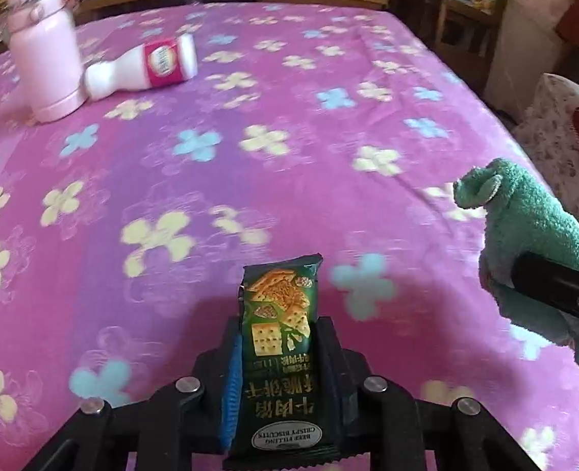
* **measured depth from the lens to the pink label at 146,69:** 24 cm
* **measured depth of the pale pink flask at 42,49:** 17 cm
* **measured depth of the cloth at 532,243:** 10 cm
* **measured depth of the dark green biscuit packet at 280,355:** 10 cm
